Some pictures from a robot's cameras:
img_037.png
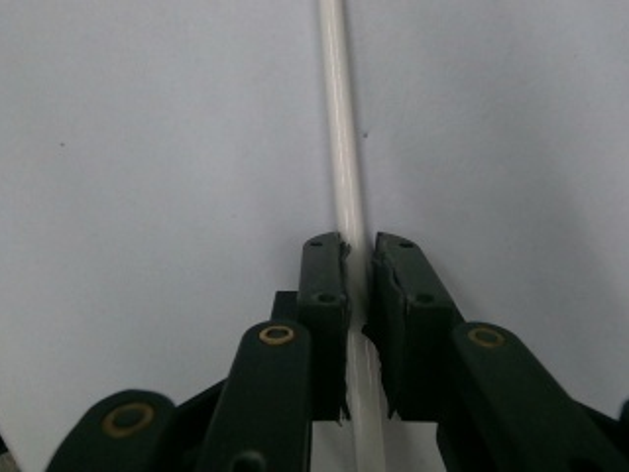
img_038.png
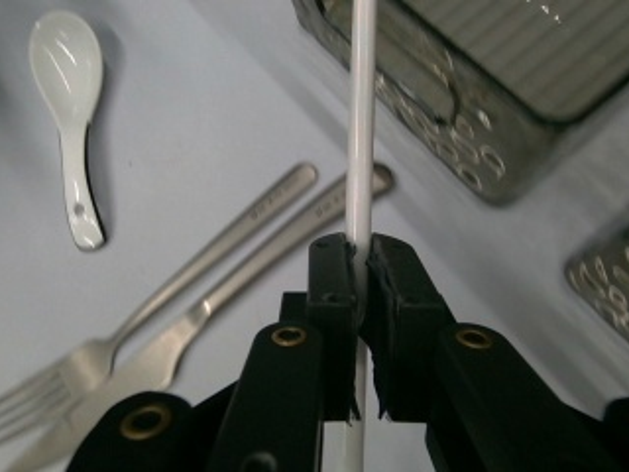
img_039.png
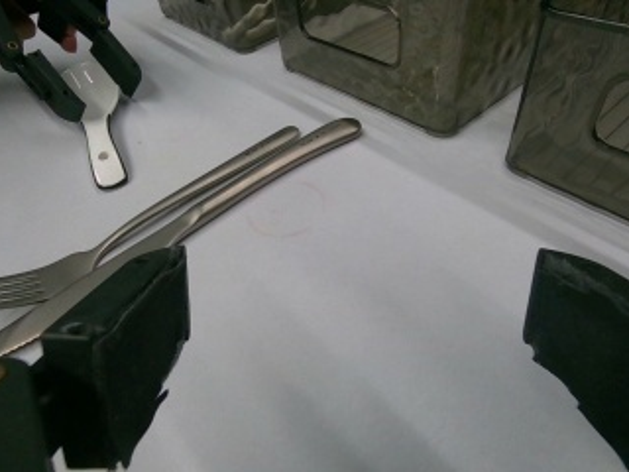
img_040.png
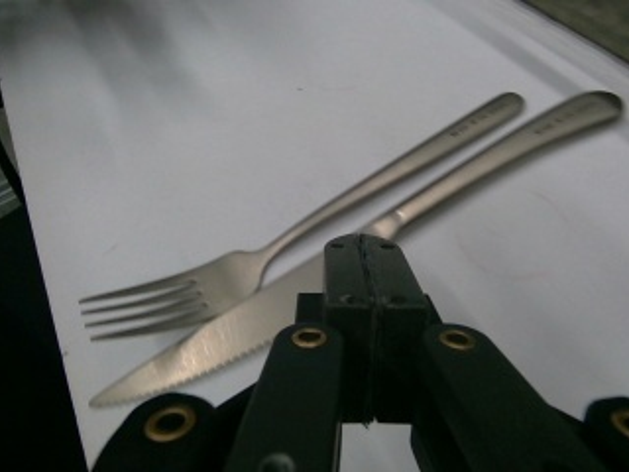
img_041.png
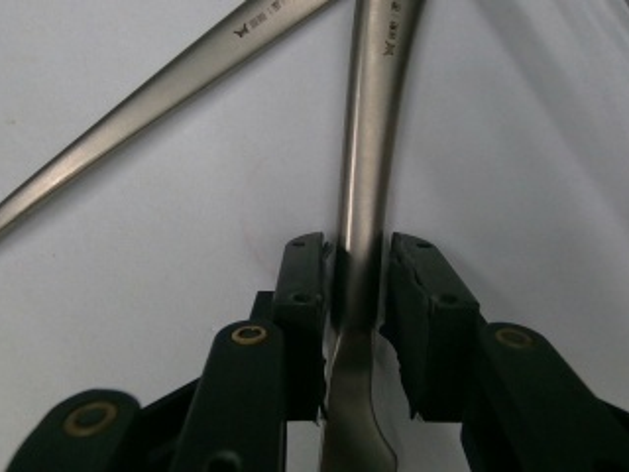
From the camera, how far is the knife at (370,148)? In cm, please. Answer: approx. 10 cm
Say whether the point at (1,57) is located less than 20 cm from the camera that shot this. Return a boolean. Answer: true
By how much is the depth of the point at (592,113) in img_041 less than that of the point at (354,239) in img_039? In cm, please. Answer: 9 cm
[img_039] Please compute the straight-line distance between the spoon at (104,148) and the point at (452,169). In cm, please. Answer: approx. 20 cm
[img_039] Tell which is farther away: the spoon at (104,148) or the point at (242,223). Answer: the spoon at (104,148)
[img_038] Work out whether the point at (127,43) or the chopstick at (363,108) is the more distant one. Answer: the point at (127,43)
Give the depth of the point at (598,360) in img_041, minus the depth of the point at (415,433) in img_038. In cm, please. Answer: -6 cm
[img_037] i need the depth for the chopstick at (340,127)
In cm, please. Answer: approx. 11 cm
